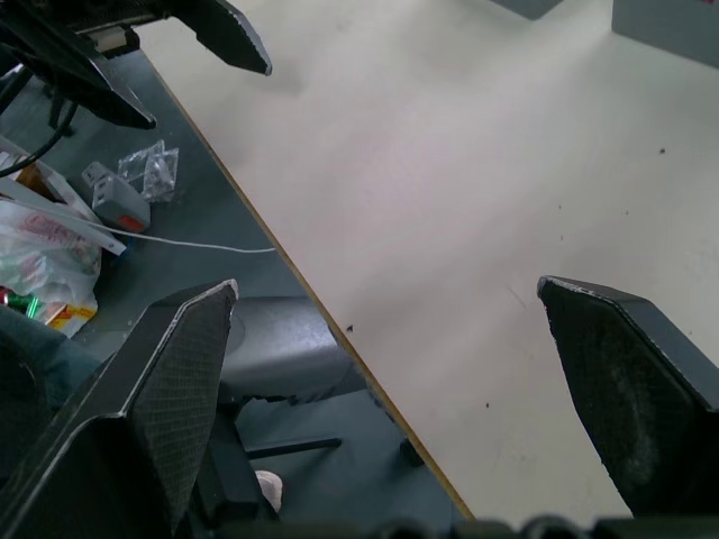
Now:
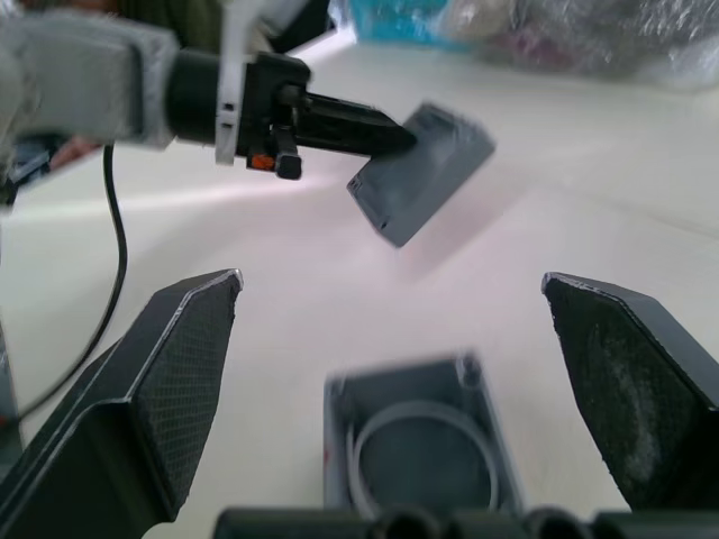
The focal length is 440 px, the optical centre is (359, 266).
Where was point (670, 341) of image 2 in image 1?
on the gripper
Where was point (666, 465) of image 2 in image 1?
on the gripper
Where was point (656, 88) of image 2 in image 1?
out of view
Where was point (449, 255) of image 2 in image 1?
out of view
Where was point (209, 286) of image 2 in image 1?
on the gripper
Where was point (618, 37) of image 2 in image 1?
out of view
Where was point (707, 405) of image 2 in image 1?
on the gripper
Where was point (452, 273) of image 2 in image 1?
out of view
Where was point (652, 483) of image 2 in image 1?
on the gripper
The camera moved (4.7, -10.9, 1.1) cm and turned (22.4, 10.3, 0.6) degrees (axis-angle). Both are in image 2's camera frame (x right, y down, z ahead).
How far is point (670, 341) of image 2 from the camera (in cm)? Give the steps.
Same point in image 1: it moves with the camera, so can't triangulate
Depth ≈ 6.7 cm
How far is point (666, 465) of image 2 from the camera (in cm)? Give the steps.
Same point in image 1: it moves with the camera, so can't triangulate
Depth ≈ 6.3 cm
